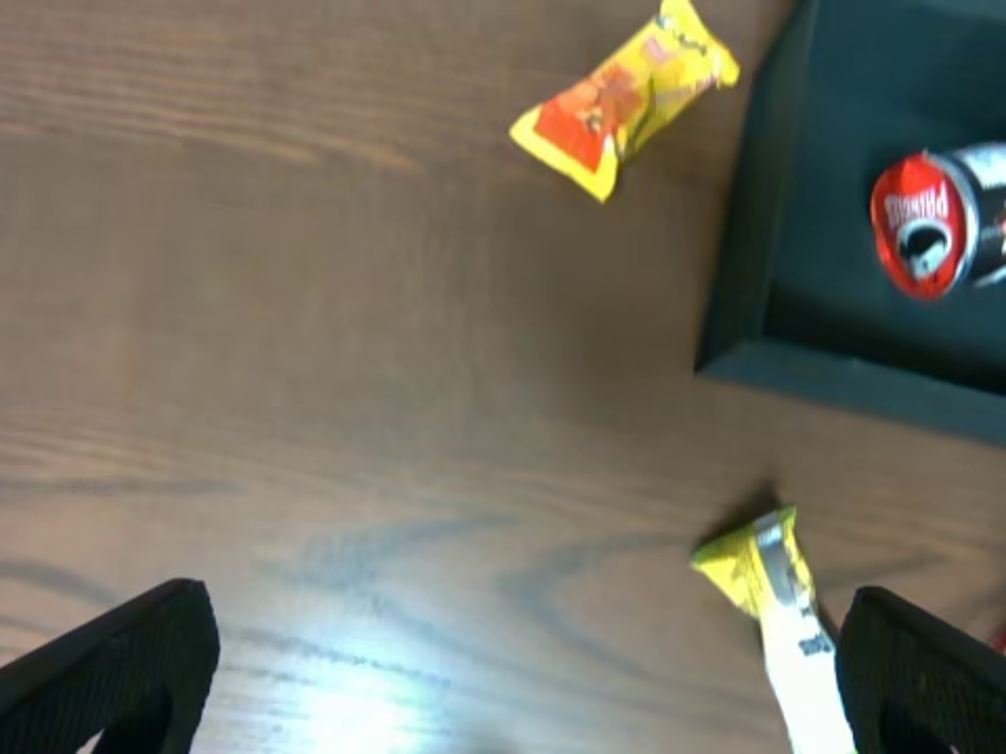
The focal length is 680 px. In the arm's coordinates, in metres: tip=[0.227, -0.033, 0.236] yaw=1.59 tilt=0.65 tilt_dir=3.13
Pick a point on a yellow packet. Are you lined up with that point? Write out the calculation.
Yellow packet: pixel (594, 124)
Where the gripper would land if lowered straight down: (507, 542)
Error right in the picture ≈ 0.042 m
Error up in the picture ≈ 0.211 m
Picture right, in the arm's axes = (cos(yaw), sin(yaw)) = (cos(1.59), sin(1.59)) = (-0.019, 1.000)
Picture up, in the arm's axes = (-sin(yaw), cos(yaw)) = (-1.000, -0.019)
Move = error right × picture right + error up × picture up = 0.042 × (-0.019, 1.000) + 0.211 × (-1.000, -0.019) = (-0.212, 0.038) m
New position = tip + move = (0.227, -0.033) + (-0.212, 0.038) = (0.015, 0.005) m
Length of the move = √((-0.212)² + 0.038²) = 0.215 m
Lined up (within 0.02 m)? 0.215 ≥ 0.02, so no
